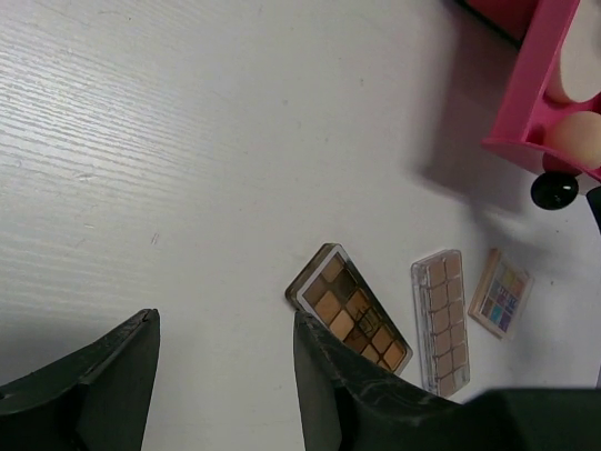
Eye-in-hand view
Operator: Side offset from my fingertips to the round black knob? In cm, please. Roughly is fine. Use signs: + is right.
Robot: 24
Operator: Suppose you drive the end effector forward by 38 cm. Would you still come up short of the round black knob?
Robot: nope
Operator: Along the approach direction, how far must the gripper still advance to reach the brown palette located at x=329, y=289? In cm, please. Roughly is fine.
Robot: 10
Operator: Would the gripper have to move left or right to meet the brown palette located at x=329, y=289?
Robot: right
